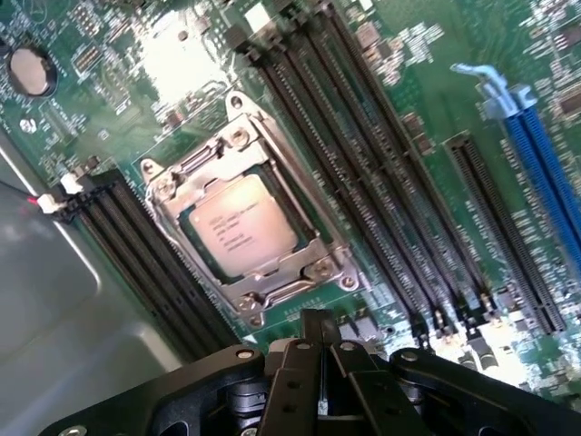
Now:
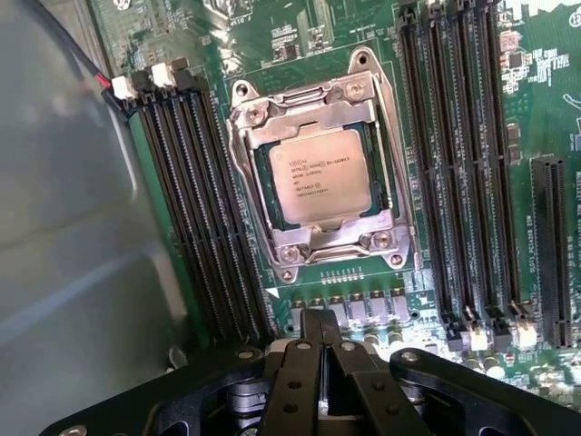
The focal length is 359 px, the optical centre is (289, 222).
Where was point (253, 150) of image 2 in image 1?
[176, 219]
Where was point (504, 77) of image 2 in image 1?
[380, 71]
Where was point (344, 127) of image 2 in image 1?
[243, 174]
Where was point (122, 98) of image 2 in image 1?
[52, 212]
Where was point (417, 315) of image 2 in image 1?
[392, 330]
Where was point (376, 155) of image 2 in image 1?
[284, 190]
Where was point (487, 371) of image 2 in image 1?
[484, 371]
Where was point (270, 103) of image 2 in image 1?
[172, 173]
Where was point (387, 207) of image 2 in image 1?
[314, 236]
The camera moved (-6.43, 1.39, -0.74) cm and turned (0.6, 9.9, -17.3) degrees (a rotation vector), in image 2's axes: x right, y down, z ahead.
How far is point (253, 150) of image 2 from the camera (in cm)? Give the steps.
Match in image 1: (176, 219)
Lens distortion: small
Without the rotation = (176, 219) rotated by (-0.6, -9.9, 17.3) degrees = (110, 177)
Parallax in x = 110 - 253 = -143 px
Pixels from centre = 110 - 289 = -179 px
Depth = (focal length × move right - pixels from centre × move ahead) / parallax = (359 × (-6.43) - (-179) × (-0.74)) / (-143) = (-2308.37 - 132.46) / (-143) = -2440.83 / (-143) = 17.1 cm
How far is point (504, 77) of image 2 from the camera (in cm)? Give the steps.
Match in image 1: (380, 71)
Lens distortion: small
Without the rotation = (380, 71) rotated by (-0.6, -9.9, 17.3) degrees = (355, 104)
Parallax in x = 355 - 504 = -149 px
Pixels from centre = 355 - 289 = 66 px
Depth = (focal length × move right - pixels from centre × move ahead) / parallax = (359 × (-6.43) - 66 × (-0.74)) / (-149) = (-2308.37 - (-48.84)) / (-149) = -2259.53 / (-149) = 15.2 cm
